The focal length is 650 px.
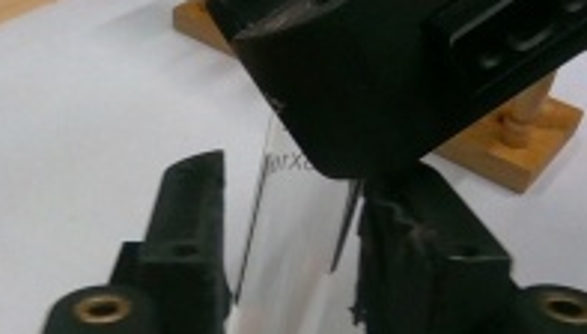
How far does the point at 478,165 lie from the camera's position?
327 mm

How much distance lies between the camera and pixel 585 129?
0.369 m

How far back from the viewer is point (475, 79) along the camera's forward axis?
7.5cm

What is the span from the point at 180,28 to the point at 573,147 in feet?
0.797

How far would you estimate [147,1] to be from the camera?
1.479ft

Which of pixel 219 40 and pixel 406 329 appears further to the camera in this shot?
pixel 219 40

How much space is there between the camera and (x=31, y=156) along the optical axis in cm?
31.4

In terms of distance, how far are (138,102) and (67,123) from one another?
1.63 inches

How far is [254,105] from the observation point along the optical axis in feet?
1.188

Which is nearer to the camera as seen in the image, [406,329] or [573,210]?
[406,329]

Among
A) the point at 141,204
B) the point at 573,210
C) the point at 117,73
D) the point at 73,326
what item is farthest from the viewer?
the point at 117,73

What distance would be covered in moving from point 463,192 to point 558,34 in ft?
0.824

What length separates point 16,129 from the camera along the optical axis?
33.0cm

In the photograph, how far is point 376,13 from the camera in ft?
0.243

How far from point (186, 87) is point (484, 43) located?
31.0 centimetres

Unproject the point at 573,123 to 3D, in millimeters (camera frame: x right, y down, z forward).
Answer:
(144, -22, 349)

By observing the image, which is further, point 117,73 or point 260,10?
point 117,73

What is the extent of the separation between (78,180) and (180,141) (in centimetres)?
5.6

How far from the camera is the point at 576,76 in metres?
0.414

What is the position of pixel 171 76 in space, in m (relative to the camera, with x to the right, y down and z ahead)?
(-0.073, -0.054, 0.379)

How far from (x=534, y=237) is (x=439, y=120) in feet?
0.796

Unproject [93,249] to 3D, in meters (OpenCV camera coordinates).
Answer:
(-0.086, 0.035, 0.270)

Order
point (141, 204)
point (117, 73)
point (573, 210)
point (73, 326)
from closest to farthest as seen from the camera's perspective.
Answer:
1. point (73, 326)
2. point (141, 204)
3. point (573, 210)
4. point (117, 73)
